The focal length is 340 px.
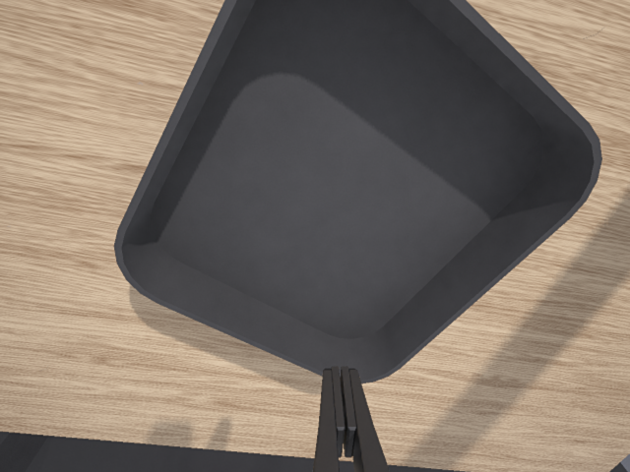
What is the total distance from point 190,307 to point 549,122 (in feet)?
0.829

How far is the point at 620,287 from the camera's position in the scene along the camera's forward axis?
0.943 feet

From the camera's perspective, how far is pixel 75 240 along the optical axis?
0.249 meters

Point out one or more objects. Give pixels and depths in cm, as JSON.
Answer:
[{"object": "tray", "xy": [351, 178], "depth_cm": 23.0}]

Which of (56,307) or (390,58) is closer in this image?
(390,58)

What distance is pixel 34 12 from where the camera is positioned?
0.182 metres

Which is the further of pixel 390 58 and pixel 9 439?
pixel 9 439

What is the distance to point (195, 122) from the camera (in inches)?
8.24

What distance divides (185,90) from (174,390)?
0.289 m

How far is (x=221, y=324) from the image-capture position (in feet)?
0.769

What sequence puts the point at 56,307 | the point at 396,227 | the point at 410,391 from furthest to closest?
the point at 410,391 > the point at 56,307 > the point at 396,227

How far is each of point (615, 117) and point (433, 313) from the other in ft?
0.571

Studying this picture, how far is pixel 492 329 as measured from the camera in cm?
30.6

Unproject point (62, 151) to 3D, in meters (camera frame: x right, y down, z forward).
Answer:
(-0.162, -0.054, 0.218)

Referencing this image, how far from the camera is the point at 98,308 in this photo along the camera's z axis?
28.0cm

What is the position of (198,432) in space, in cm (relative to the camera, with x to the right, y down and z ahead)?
(-12.5, 21.1, 36.4)

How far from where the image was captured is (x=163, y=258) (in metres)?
0.247

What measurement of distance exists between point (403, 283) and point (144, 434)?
1.050 feet
